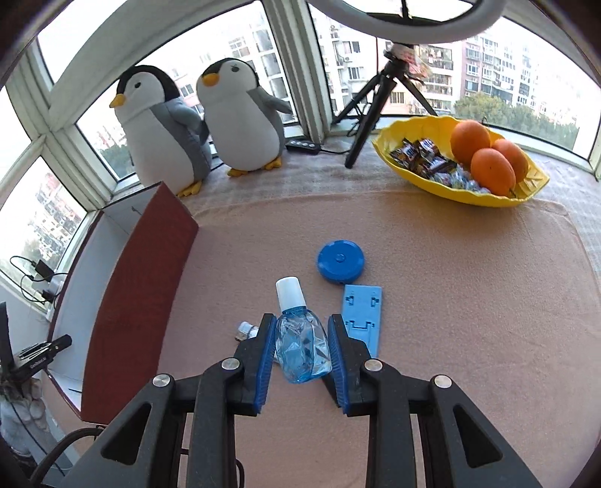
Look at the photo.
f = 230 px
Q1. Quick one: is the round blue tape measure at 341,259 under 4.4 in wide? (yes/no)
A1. yes

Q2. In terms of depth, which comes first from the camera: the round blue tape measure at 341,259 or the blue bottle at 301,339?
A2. Should be the blue bottle.

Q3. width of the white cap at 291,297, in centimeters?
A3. Roughly 1.3 cm.

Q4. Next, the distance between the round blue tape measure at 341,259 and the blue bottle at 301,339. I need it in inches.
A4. Approximately 5.4 in.

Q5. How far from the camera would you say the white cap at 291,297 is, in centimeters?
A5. Looks like 12.4 cm.

